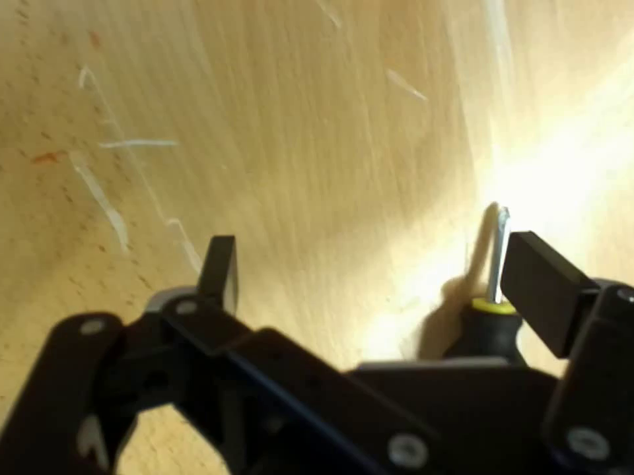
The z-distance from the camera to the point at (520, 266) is 148 mm.
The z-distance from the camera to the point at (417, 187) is 197 mm.
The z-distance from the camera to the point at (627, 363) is 84 mm.
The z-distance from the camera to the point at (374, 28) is 180 mm.
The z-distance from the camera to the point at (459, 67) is 186 mm.
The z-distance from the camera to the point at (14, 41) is 173 mm.
